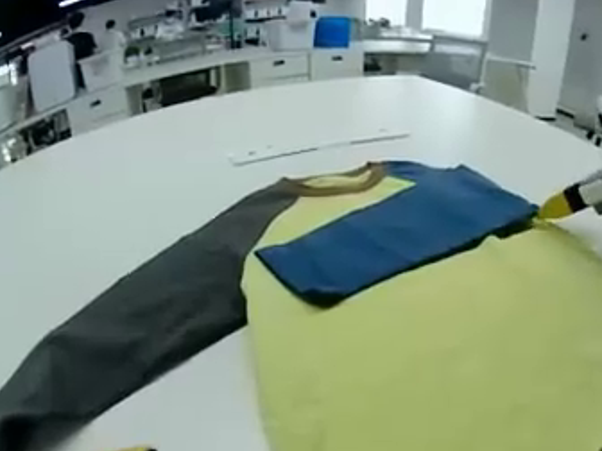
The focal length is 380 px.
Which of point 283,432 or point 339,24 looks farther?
point 339,24

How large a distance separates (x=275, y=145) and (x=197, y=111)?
0.411 metres

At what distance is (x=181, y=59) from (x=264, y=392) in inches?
125.57

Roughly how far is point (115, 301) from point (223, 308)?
10.9 cm

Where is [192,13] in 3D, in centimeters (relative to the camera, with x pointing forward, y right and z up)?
(539.9, -192.6, 354.8)

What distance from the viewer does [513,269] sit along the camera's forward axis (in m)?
0.297

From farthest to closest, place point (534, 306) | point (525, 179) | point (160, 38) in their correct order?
point (160, 38)
point (525, 179)
point (534, 306)

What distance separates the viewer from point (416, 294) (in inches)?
11.06

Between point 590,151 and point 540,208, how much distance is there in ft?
1.480

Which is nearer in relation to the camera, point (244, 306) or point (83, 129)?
point (244, 306)

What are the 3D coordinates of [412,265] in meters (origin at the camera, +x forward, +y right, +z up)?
(0.306, 0.094, -0.033)

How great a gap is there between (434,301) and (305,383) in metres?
0.121

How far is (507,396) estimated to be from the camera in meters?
0.191

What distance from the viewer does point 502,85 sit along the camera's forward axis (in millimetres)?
3740

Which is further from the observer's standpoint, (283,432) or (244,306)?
(244,306)

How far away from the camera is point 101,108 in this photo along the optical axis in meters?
2.004

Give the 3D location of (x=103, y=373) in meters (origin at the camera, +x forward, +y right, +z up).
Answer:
(0.237, -0.151, -0.098)

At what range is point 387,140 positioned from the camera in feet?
1.988

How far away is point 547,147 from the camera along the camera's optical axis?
0.605 metres

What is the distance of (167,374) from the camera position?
0.236 metres

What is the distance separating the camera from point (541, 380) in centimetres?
19.6

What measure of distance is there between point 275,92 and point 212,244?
0.767 m

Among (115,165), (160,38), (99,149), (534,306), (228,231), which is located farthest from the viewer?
(160,38)
